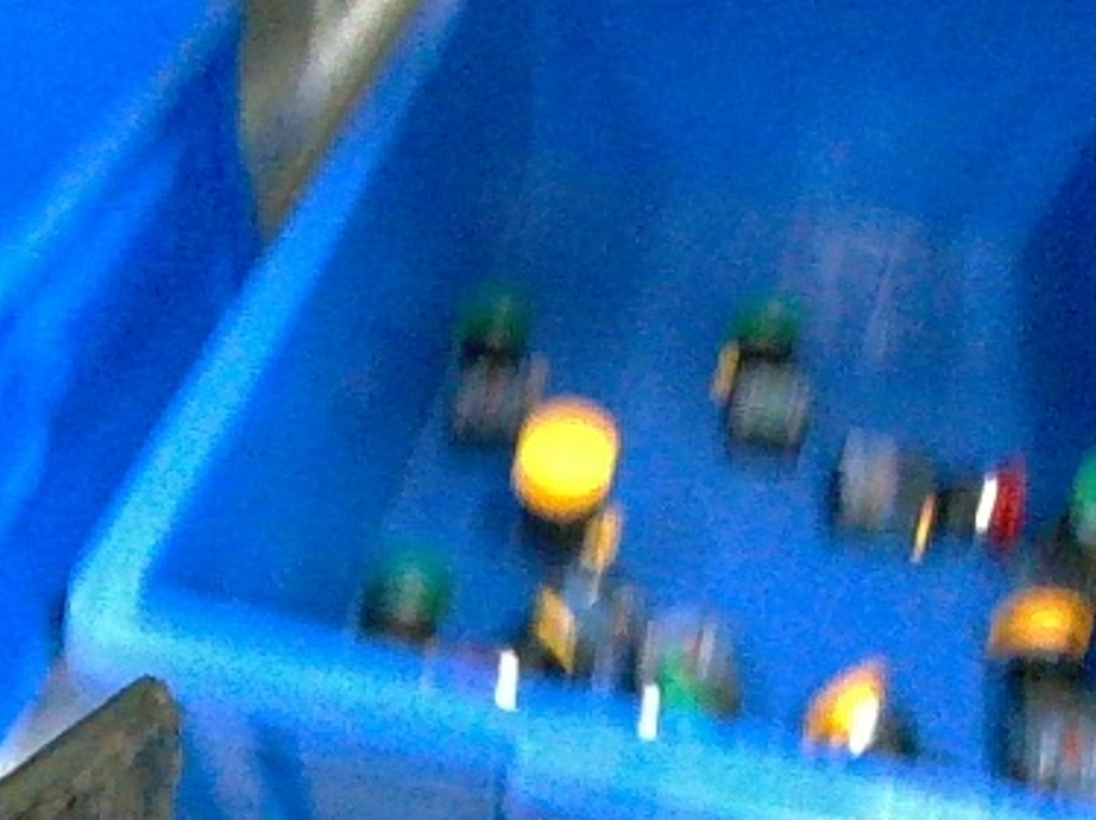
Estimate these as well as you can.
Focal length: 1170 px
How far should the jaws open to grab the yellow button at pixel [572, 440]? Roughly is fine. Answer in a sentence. I'd put it at 4 centimetres.
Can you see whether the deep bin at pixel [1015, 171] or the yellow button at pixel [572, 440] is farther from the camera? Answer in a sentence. The deep bin is deeper.
